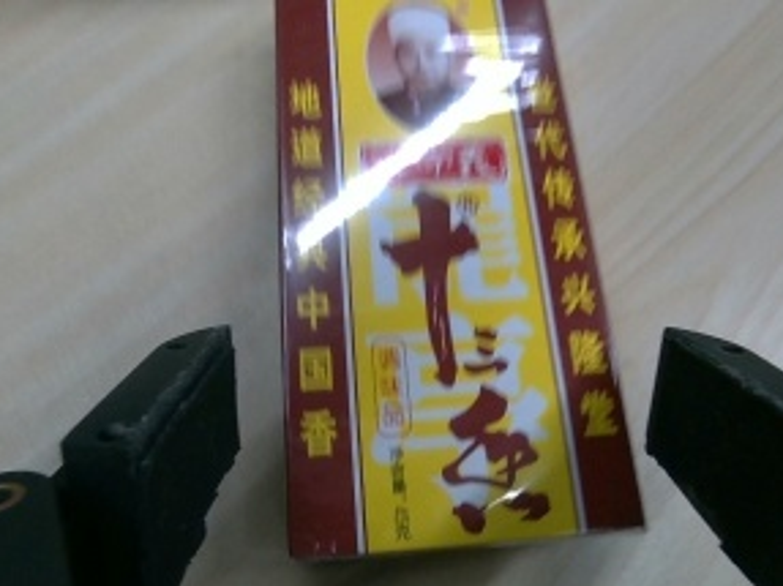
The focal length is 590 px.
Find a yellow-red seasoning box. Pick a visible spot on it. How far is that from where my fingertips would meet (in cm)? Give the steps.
Where the fingertips would meet: at (443, 366), depth ~ 11.4 cm
Yellow-red seasoning box: at (451, 287), depth ~ 11.1 cm
Ahead = object depth - fingertip depth = 11.1 - 11.4 = -0.3 cm
Right of the fingertips ~ 0.1 cm
Down from the fingertips ~ -1.5 cm
Distance = sqrt(ahead**2 + right**2 + down**2) = sqrt((-0.3)**2 + 0.1**2 + (-1.5)**2) = 1.5 cm
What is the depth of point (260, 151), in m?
0.14
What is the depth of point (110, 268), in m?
0.13
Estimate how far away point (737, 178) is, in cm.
15.0
